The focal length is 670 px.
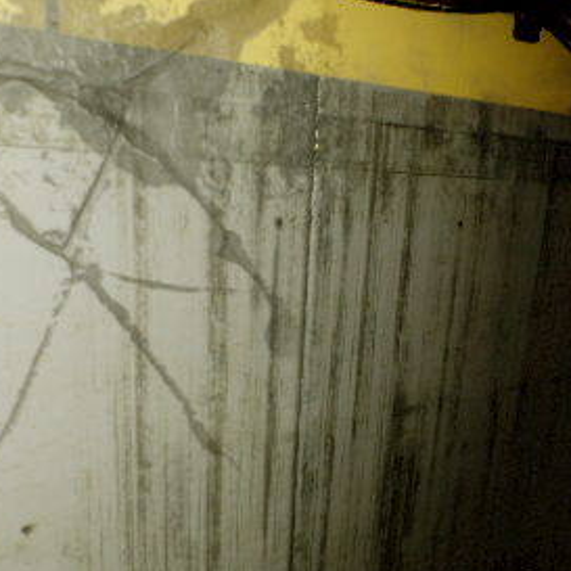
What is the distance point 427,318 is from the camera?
4481 mm

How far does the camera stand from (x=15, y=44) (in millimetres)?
3073

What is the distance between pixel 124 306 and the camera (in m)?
3.49

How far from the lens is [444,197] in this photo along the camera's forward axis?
4.34 meters

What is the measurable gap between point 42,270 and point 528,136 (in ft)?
10.6

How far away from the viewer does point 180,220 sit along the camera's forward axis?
3546 millimetres

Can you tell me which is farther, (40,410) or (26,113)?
(40,410)

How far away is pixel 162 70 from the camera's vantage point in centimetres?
337

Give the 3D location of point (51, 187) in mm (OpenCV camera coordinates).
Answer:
(-1030, -424, 3236)

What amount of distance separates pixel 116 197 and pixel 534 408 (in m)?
3.69

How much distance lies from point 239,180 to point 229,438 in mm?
1470

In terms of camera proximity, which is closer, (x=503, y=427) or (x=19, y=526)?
(x=19, y=526)

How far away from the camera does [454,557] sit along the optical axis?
5142 mm

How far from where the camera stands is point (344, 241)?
4.04 m

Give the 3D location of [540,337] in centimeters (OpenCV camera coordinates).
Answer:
(204, 42, 510)

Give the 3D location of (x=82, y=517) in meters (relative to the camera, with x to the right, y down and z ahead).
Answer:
(-1.05, 1.24, 3.60)

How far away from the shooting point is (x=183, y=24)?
11.1ft

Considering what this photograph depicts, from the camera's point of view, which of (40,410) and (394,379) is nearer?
(40,410)

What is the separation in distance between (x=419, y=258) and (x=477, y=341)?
2.96 feet

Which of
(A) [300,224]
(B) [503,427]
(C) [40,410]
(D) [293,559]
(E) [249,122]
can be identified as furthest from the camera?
(B) [503,427]

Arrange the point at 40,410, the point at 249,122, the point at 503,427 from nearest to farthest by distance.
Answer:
1. the point at 40,410
2. the point at 249,122
3. the point at 503,427

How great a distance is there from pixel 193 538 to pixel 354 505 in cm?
116

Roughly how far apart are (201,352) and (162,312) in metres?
0.32
